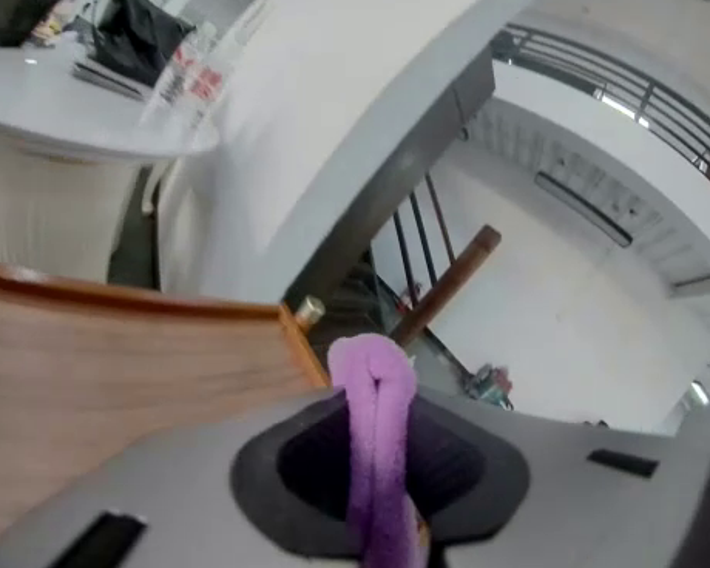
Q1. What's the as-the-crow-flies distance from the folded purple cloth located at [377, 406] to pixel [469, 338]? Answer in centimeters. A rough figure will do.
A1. About 300 centimeters.

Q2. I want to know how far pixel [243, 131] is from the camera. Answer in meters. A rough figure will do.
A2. About 0.55 meters.

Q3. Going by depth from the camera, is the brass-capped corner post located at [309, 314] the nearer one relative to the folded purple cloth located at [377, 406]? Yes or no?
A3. No.

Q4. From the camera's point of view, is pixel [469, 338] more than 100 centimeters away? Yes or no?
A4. Yes.

